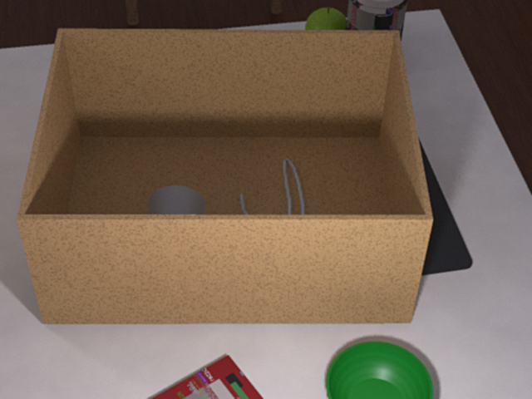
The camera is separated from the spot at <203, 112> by one hundred twenty-one centimetres.
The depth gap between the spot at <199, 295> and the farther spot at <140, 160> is twenty centimetres.
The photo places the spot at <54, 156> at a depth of one hundred seven centimetres.
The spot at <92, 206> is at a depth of one hundred sixteen centimetres.
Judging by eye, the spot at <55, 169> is one hundred seven centimetres from the camera.
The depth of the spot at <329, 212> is one hundred sixteen centimetres.
